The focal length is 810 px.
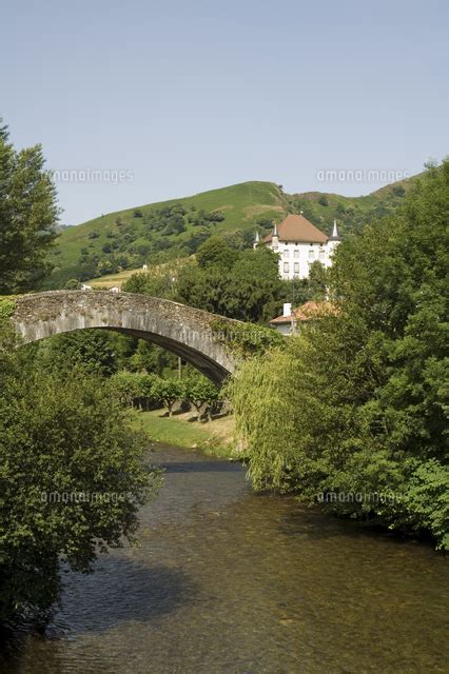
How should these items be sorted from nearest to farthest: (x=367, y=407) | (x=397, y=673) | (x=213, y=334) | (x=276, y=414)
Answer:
(x=397, y=673), (x=367, y=407), (x=276, y=414), (x=213, y=334)

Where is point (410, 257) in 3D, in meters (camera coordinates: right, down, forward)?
(5.99, -2.56, 26.08)

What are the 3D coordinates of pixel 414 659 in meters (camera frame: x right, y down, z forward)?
(4.14, 7.03, 17.61)

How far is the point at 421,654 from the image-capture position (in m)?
17.9

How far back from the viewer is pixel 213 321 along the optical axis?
41250 mm

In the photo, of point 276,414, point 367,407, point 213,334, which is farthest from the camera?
point 213,334

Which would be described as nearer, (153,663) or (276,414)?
(153,663)

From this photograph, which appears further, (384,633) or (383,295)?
(383,295)

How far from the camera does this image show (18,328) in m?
34.1

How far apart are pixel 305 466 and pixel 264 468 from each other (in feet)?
21.4

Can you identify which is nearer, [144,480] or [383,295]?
[144,480]

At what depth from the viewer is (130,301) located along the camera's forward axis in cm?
3828

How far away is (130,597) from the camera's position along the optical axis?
2147cm

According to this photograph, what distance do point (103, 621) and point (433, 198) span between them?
1592 cm

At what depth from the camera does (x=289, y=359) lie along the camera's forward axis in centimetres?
3556

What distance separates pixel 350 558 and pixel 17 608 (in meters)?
11.8

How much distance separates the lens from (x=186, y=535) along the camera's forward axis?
2841 centimetres

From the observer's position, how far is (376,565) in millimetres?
24812

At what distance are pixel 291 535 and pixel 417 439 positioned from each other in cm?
582

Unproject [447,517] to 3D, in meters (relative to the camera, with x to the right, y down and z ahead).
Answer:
(6.77, 5.49, 24.56)

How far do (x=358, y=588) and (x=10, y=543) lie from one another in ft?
33.9

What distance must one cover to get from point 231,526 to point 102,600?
9.30m

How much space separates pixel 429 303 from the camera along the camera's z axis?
2500cm
